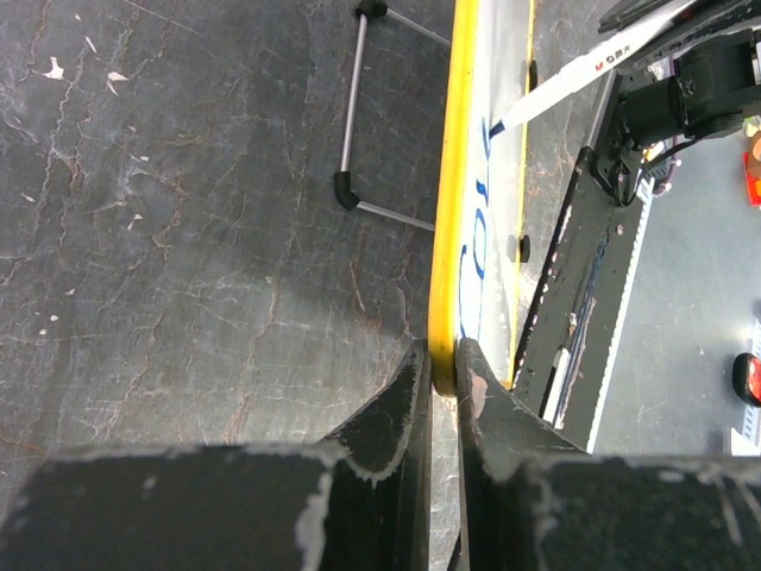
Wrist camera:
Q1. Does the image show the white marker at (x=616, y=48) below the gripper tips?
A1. No.

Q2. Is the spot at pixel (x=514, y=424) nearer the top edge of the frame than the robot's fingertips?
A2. No.

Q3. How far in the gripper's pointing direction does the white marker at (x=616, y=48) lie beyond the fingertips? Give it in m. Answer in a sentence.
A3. The remaining forward travel before the fingers are even with the white marker at (x=616, y=48) is 0.10 m.

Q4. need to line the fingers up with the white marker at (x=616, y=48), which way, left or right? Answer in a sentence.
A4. Horizontally, the white marker at (x=616, y=48) is offset from the gripper to the right.

